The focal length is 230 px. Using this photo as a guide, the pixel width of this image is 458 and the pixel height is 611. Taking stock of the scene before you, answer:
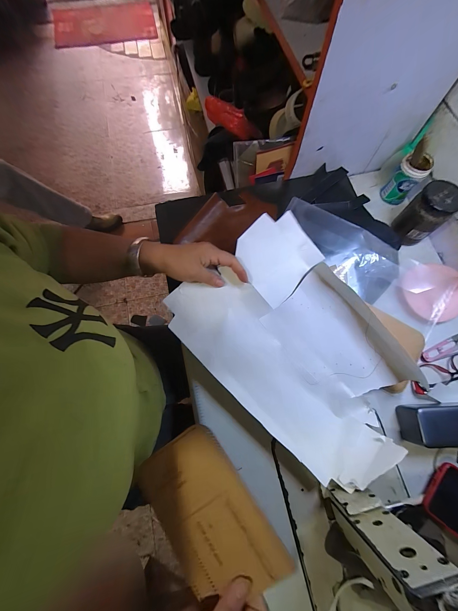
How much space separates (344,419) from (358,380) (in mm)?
66

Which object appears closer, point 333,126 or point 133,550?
point 333,126

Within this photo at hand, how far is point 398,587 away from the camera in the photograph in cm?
18.3

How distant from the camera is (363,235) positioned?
1.327ft

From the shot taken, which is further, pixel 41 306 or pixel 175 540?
pixel 175 540

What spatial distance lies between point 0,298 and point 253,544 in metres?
0.327

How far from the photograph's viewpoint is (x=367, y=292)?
40.8 cm

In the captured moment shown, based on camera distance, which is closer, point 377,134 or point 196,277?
point 196,277

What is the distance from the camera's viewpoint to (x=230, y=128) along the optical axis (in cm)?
53.9

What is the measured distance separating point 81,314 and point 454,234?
2.026 ft

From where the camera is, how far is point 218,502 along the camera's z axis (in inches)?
9.70

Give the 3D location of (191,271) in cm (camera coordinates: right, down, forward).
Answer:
(-5.2, -4.7, 33.9)

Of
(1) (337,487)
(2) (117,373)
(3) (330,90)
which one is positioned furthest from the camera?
(3) (330,90)

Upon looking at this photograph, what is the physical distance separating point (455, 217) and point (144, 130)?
2.168 metres

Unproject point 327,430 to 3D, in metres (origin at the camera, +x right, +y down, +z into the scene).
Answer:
(0.154, 0.194, 0.345)

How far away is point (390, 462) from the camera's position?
29.3cm

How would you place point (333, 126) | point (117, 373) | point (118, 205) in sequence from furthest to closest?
1. point (118, 205)
2. point (333, 126)
3. point (117, 373)

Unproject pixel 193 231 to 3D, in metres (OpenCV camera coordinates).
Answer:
(-0.065, -0.140, 0.457)

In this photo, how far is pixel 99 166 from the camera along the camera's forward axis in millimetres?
1700

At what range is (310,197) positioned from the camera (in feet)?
1.536

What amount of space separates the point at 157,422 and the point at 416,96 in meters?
0.673

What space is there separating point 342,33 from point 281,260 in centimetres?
28.3

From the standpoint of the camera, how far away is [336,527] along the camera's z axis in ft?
0.989
